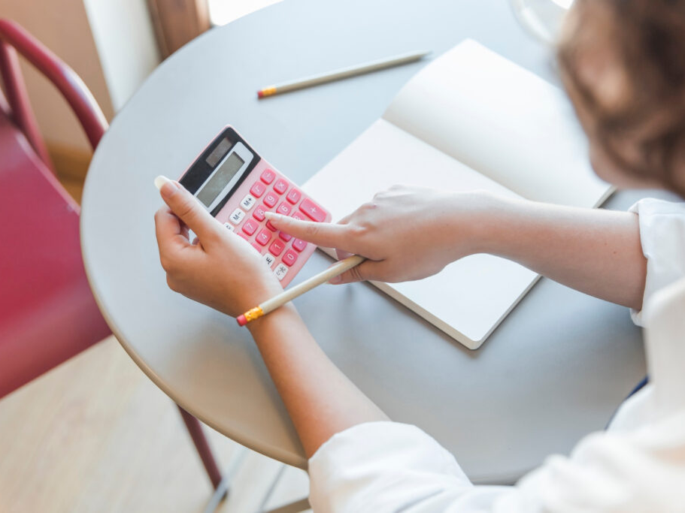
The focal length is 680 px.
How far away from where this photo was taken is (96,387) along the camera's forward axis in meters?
1.29

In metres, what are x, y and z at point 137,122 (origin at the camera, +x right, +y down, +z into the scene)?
(-0.24, -0.15, 0.78)

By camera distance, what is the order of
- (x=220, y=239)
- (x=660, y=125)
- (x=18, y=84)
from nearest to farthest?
(x=660, y=125) < (x=220, y=239) < (x=18, y=84)

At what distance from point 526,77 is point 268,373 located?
0.47m

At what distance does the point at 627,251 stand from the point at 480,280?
5.5 inches

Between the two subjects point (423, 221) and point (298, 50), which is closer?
point (423, 221)

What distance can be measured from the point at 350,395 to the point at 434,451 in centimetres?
8

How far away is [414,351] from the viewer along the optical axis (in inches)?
24.7

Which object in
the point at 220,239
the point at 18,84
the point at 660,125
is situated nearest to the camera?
the point at 660,125

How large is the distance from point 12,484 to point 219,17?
1.00 metres

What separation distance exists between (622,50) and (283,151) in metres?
0.47

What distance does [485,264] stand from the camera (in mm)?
677

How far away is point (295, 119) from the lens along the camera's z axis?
79 centimetres

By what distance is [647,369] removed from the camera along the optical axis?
615mm

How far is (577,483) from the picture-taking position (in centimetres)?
40

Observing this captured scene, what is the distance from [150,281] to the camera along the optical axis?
0.67 m

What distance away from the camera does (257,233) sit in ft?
2.17

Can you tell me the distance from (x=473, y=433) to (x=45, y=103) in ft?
4.05

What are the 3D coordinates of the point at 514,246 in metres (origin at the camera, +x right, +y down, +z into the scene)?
(0.16, -0.01, 0.64)

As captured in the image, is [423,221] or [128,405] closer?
[423,221]

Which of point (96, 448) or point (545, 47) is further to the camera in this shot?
point (96, 448)

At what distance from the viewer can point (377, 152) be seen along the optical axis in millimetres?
753

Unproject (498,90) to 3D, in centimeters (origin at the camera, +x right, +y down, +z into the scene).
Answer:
(18, -20, 80)
